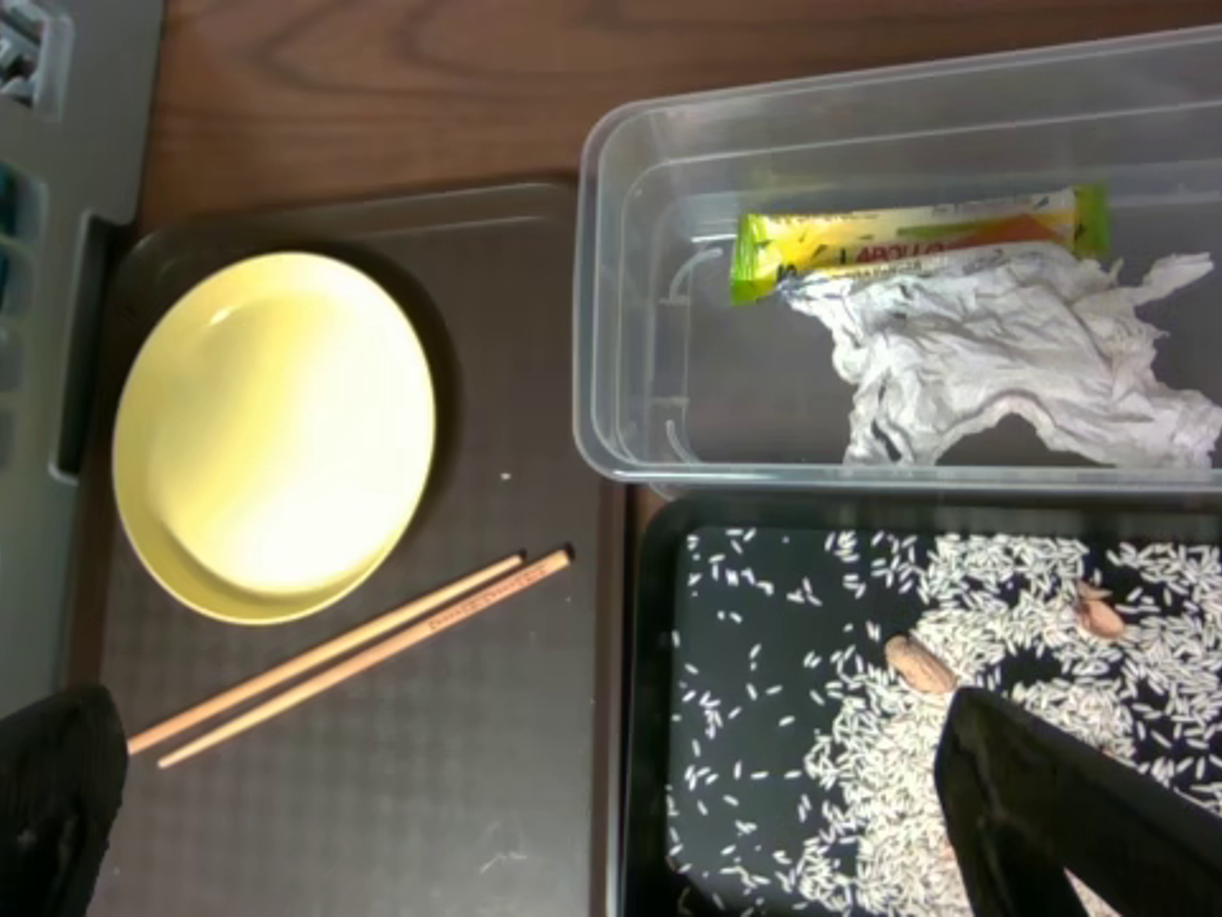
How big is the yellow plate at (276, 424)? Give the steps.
Physical size ~ 18.6 cm
Opposite edges: (214, 617), (332, 262)
Apparent size = sqrt((332 - 214)**2 + (617 - 262)**2) = 374 px
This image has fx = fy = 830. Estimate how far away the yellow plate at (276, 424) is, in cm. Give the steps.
Distance = focal length * physical size / apparent size = 830 * 18.6 / 374 = 41.3 cm
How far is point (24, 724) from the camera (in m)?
0.083
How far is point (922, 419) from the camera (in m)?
0.318
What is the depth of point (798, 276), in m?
0.330
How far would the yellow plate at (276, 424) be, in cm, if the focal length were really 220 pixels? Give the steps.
Distance = focal length * physical size / apparent size = 220 * 18.6 / 374 = 10.9 cm
